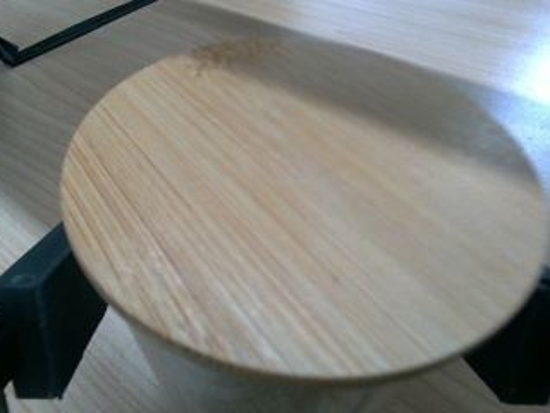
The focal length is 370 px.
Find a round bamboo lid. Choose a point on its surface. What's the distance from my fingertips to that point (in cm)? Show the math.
Where the fingertips would meet: at (257, 227), depth ≈ 11.2 cm
Round bamboo lid: at (303, 207), depth ≈ 4.8 cm
Forward = object depth - fingertip depth = 4.8 - 11.2 = -6.4 cm
Right of the fingertips ≈ 0.1 cm
Down from the fingertips ≈ -0.6 cm
Total distance = √(forward² + right² + down²) = √((-6.4)² + 0.1² + (-0.6)²) = 6.4 cm
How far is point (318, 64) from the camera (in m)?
0.068
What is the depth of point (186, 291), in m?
0.038
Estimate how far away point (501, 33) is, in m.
0.262
